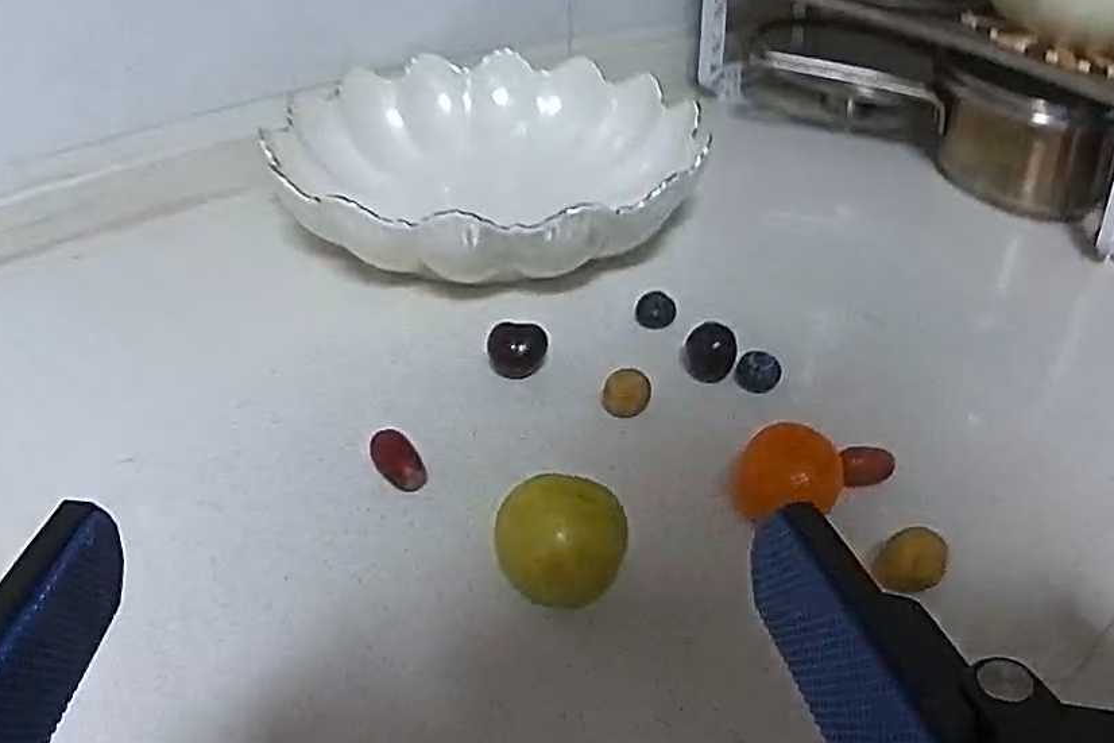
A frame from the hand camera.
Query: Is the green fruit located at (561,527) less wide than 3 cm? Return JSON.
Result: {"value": false}
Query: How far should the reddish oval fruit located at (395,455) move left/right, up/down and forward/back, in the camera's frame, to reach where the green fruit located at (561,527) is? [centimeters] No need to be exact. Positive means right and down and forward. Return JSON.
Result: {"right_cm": 6, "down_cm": 1, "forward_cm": -8}
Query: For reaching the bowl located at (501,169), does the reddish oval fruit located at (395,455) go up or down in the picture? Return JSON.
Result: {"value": "up"}
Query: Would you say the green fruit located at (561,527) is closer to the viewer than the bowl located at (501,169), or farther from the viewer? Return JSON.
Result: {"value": "closer"}
